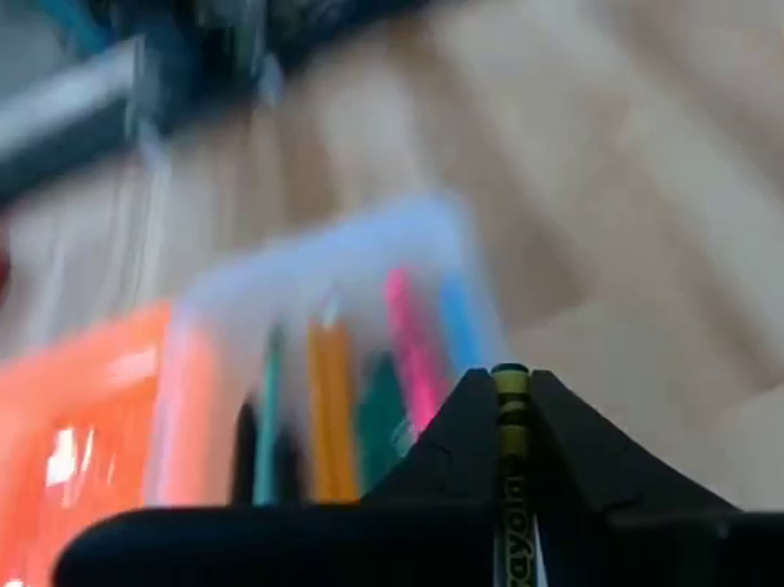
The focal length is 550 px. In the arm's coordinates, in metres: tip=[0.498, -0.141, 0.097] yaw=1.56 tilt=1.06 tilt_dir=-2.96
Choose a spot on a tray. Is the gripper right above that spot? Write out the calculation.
Tray: at (350, 387)
Going straight down, the gripper lands at: (589, 526)
Offset right in the image ~ -0.091 m
Offset up in the image ~ 0.063 m
Image right, in the arm's axes = (cos(yaw), sin(yaw)) = (cos(1.56), sin(1.56)) = (0.011, 1.000)
Image up, in the arm's axes = (-sin(yaw), cos(yaw)) = (-1.000, 0.011)
Move = offset right * image right + offset up * image up = -0.091 * (0.011, 1.000) + 0.063 * (-1.000, 0.011) = (-0.064, -0.090) m
New position = tip + move = (0.498, -0.141) + (-0.064, -0.090) = (0.434, -0.231) m
Length of the move = sqrt((-0.064)**2 + (-0.090)**2) = 0.110 m
Lined up (within 0.02 m)? 0.110 >= 0.02, so no
